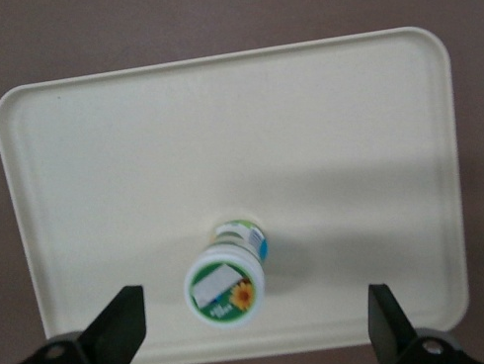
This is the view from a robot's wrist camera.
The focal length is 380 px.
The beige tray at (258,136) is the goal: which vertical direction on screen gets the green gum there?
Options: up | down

up

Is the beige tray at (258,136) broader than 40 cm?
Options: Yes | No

No

